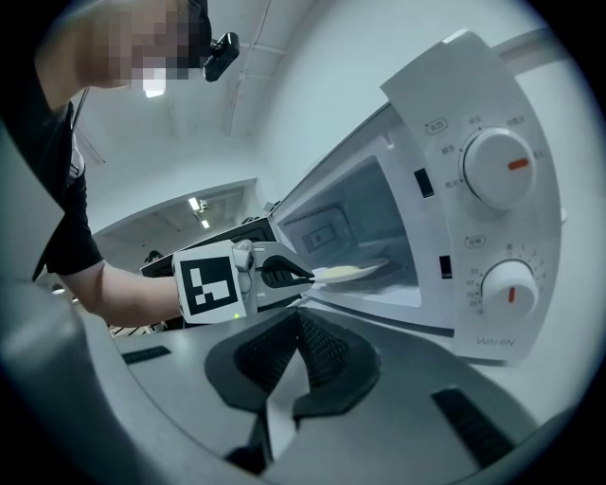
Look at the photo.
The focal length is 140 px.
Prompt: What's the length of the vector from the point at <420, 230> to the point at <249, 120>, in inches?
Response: 123 in.

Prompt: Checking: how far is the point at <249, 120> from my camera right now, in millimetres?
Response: 2093 mm.

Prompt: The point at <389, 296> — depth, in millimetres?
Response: 184 mm.

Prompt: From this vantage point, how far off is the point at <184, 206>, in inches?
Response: 124 in.

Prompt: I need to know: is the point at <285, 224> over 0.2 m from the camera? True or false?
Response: True.

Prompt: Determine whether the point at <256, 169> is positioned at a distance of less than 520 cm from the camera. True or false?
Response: True.

